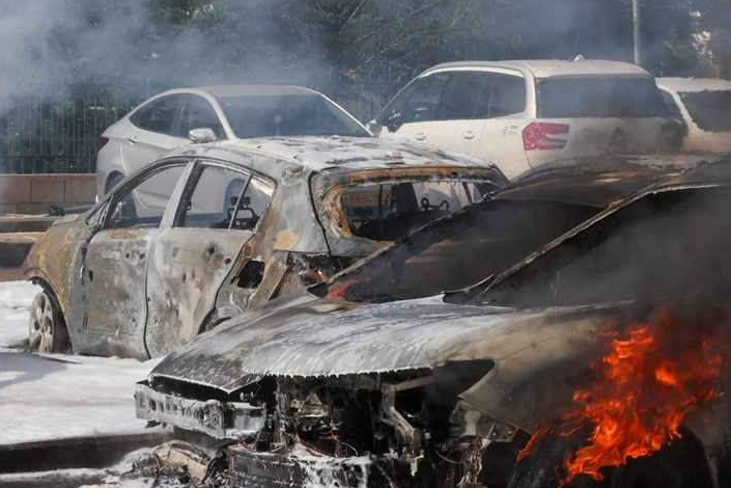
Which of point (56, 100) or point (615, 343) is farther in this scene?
point (56, 100)

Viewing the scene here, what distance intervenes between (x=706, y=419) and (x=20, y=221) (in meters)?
17.0

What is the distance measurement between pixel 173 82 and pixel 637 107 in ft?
25.8

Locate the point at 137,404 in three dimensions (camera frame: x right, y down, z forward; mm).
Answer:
(-907, 638, 7632)

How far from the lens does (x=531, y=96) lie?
1655 centimetres

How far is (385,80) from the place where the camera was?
23.3 metres

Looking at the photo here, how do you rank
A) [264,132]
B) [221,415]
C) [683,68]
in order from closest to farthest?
[221,415], [264,132], [683,68]

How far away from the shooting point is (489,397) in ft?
19.5

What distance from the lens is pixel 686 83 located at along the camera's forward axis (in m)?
17.8

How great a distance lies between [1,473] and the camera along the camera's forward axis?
875cm

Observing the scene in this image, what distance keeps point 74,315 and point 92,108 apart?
1309 centimetres

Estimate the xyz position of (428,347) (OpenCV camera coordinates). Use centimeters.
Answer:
(20, 32, 607)

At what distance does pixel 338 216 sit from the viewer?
9184 millimetres

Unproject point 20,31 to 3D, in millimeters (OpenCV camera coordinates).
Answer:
(-3850, -2366, 21295)

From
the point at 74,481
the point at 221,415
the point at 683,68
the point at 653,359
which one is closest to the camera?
the point at 653,359

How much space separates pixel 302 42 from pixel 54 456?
15.0m

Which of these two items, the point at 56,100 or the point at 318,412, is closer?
the point at 318,412

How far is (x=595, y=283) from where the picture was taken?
6.71 metres

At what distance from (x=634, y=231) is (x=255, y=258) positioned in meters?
2.94

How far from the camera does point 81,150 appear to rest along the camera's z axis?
78.3 feet

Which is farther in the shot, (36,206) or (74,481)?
(36,206)

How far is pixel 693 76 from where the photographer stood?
63.9ft

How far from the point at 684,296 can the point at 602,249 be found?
63 centimetres
